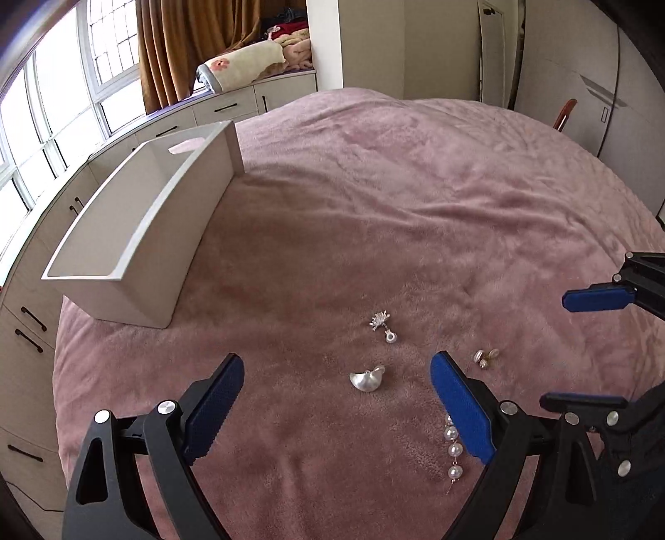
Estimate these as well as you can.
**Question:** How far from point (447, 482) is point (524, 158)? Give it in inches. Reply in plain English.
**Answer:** The distance is about 23.4 inches.

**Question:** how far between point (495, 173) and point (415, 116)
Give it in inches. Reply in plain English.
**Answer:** About 8.3 inches, straight-line.

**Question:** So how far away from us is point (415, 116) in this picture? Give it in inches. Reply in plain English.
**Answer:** It's roughly 15.4 inches from the lens.

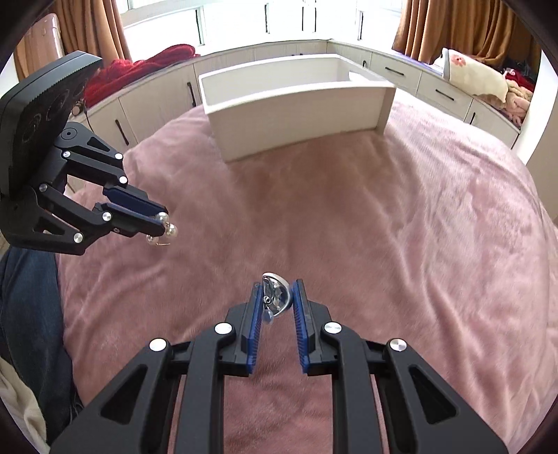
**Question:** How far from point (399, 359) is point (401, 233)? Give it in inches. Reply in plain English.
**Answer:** The distance is about 7.7 inches.

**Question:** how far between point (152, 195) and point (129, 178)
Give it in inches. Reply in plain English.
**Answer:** About 3.7 inches, straight-line.

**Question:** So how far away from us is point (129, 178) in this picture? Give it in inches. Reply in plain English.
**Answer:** It's roughly 11.8 inches from the lens.

